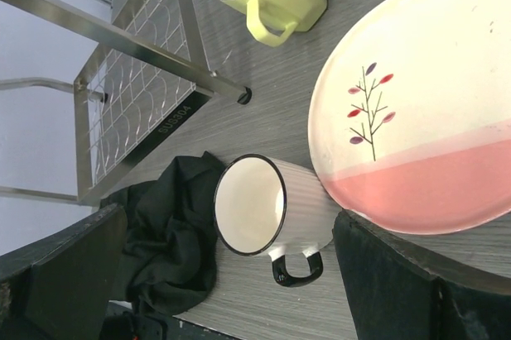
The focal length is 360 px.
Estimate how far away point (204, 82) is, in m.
0.424
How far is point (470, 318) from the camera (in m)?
0.064
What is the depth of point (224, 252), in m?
0.462
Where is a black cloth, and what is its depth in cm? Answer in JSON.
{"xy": [167, 269], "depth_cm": 42.6}
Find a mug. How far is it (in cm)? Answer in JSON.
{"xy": [284, 227], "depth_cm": 28.3}
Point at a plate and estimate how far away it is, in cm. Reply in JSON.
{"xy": [450, 120], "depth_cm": 26.6}
